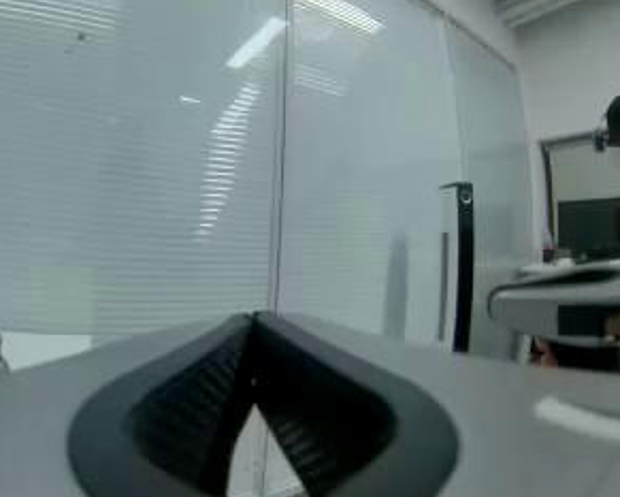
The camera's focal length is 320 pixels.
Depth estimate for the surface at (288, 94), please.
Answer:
About 100.7 cm.
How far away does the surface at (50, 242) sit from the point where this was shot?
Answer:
About 64.9 cm.
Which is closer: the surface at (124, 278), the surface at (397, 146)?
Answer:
The surface at (124, 278).
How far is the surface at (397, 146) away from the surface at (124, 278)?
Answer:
About 120.0 cm.
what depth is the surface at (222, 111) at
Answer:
About 87.3 cm.
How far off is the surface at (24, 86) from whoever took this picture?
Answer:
About 53.4 cm.
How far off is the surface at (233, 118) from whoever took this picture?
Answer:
About 89.8 cm.
